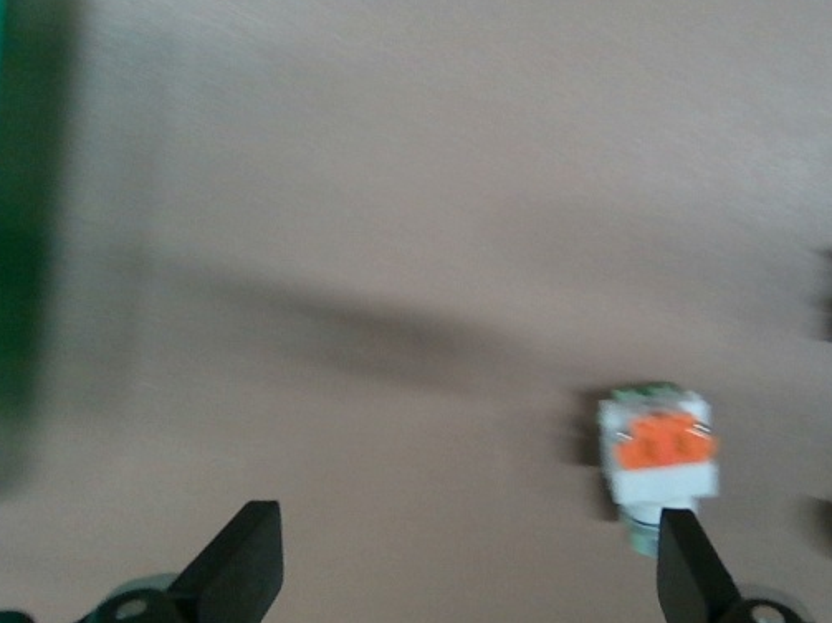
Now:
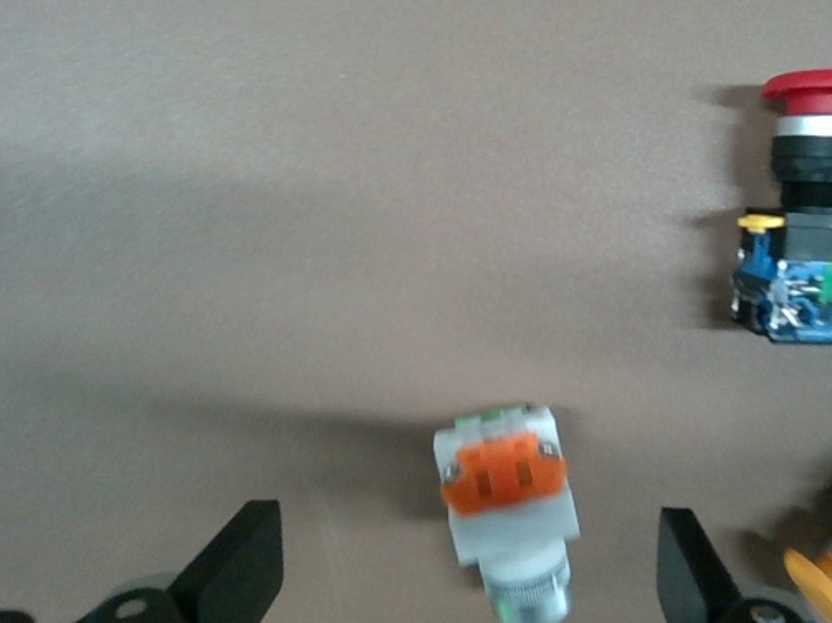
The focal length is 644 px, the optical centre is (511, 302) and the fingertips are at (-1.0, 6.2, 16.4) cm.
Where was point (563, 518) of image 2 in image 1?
[707, 481]
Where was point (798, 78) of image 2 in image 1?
out of view
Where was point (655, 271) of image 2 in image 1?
[794, 290]
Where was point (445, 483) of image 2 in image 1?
[618, 443]
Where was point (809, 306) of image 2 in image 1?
out of view
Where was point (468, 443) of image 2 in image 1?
[639, 414]
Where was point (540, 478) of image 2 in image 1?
[693, 449]
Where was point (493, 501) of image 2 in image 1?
[654, 462]
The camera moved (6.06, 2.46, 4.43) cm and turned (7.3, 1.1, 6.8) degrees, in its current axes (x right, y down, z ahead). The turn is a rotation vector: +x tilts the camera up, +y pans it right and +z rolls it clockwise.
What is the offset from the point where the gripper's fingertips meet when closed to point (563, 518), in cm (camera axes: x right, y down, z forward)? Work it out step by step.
Same point in image 1: (707, 481)
Lens distortion: small
Corrected for the turn = (707, 481) rotated by (-7.3, -1.1, -6.8) degrees = (727, 546)
Shift in x = 727 - 563 = 164 px
Pixels from centre = 727 - 511 = 216 px
Depth = (focal length * move right - pixels from centre * move ahead) / shift = (644 * 6.06 - 216 * 4.43) / 164 = (3902.64 - 956.88) / 164 = 2945.76 / 164 = 18.0 cm
Right of the camera = (x - centre x) * depth / focal length = (563 - 511) * 18.0 / 644 = 1.5 cm
Down from the camera = (y - centre y) * depth / focal length = (518 - 302) * 18.0 / 644 = 6.0 cm
Offset = (right, down, depth) - fingertips = (1.5, 6.0, 18.0) - (-1.0, 6.2, 16.4) = (2.5, -0.2, 1.6) cm
Would the fingertips close on that exact spot? maybe
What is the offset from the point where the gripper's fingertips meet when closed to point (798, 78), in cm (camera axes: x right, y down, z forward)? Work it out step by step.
Same point in image 1: out of view, so can't triangulate
Depth: about 17.7 cm
Right of the camera = (x - centre x) * depth / focal length = (798 - 511) * 17.7 / 644 = 7.9 cm
Down from the camera = (y - centre y) * depth / focal length = (78 - 302) * 17.7 / 644 = -6.2 cm
Offset = (right, down, depth) - fingertips = (7.9, -6.2, 17.7) - (-1.0, 6.2, 16.4) = (8.9, -12.4, 1.3) cm
Would the fingertips close on that exact spot? no
